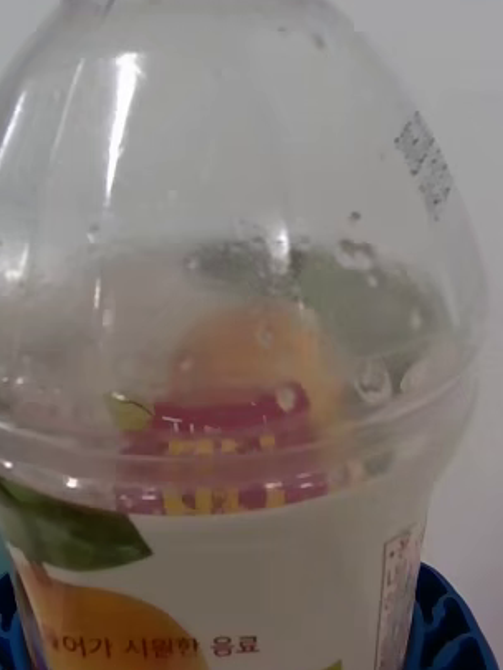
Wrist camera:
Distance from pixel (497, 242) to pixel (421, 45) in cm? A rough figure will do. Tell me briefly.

I'd say 7 centimeters.

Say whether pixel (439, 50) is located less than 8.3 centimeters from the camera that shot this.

No.

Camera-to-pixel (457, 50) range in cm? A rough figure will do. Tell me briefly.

Its depth is about 20 centimeters.

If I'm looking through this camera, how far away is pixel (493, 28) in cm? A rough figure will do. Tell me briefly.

Roughly 19 centimeters from the viewpoint.

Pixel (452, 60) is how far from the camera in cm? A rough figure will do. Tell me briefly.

Its depth is about 20 centimeters.

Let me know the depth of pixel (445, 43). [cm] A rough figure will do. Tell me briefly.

Estimated at 20 centimeters.

